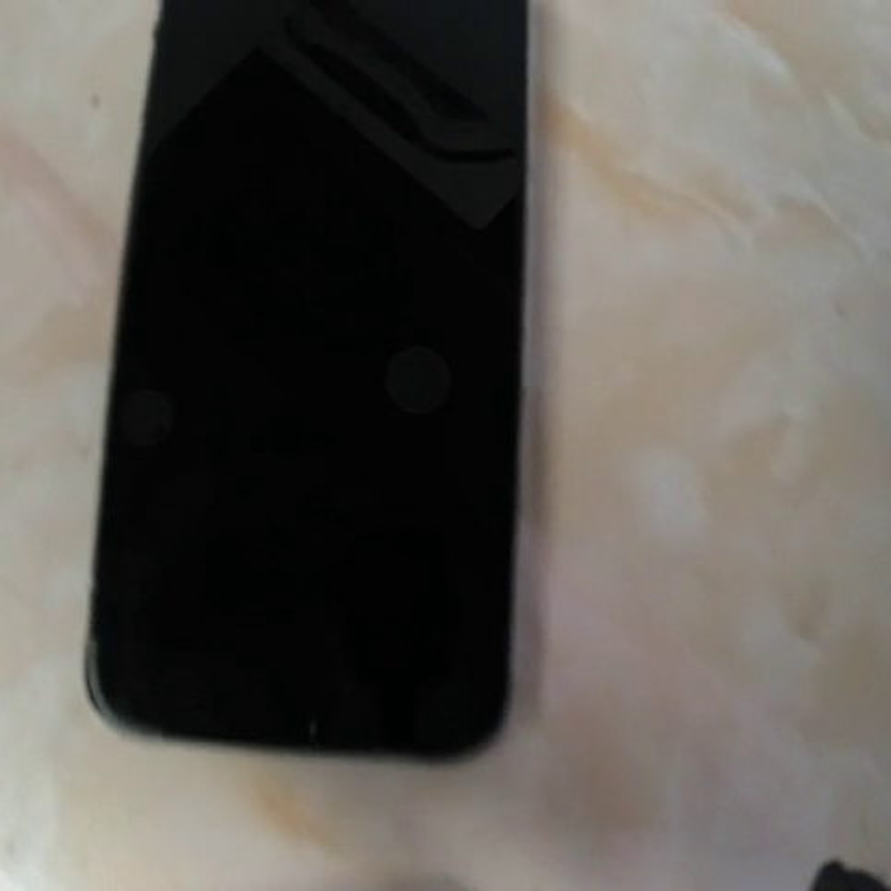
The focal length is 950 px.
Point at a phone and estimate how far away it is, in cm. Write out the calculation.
Pixel: (307, 539)
Endpoints: (114, 362), (520, 381)
Span in the image = sqrt((520 - 114)^2 + (381 - 362)^2) = 406 px
Physical span: about 6.9 cm
Distance = focal length * physical span / span in the image = 950 * 6.9 / 406 = 16.1 cm
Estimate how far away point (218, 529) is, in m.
0.15
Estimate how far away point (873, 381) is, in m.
0.17
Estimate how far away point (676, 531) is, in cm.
16.0
